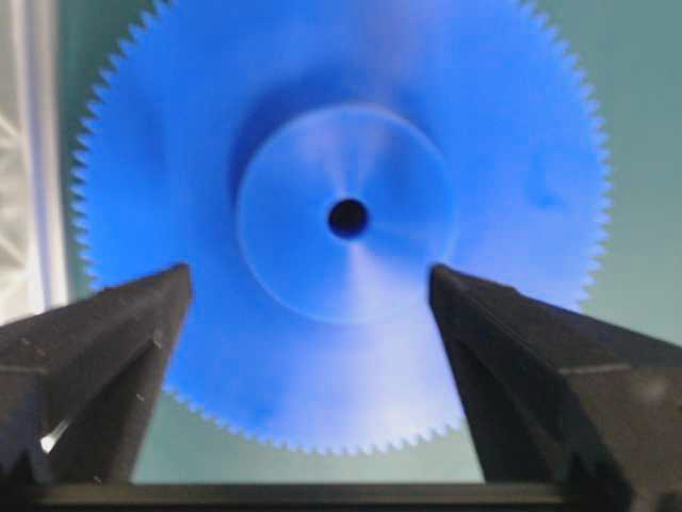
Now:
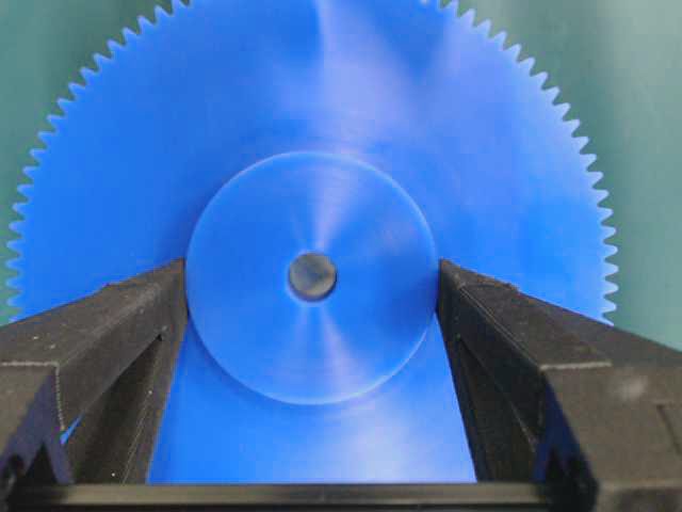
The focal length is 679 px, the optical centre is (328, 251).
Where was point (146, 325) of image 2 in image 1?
on the gripper
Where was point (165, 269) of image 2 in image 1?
moved
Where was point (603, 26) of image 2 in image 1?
out of view
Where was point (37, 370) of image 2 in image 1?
on the gripper
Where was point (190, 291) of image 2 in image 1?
moved
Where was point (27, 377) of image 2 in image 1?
on the gripper
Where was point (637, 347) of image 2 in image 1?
on the gripper
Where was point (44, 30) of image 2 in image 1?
out of view
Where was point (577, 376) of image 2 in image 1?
on the gripper
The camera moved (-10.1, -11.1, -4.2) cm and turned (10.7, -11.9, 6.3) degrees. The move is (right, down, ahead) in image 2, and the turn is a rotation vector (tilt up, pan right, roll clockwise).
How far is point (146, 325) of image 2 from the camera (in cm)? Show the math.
In image 1: it moves with the camera, so can't triangulate
Depth ≈ 13.1 cm
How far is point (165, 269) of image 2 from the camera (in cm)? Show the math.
In image 1: it moved, so can't triangulate
Depth ≈ 15.2 cm
